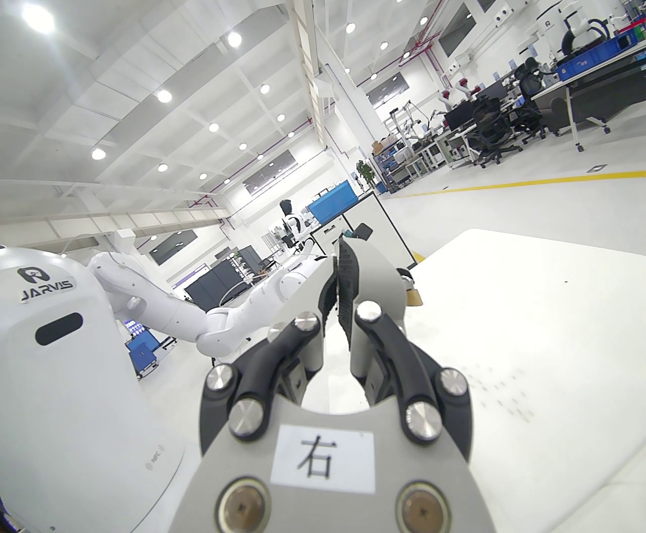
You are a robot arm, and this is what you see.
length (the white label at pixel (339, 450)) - 0.9 inches
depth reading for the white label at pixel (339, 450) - 2.2 inches
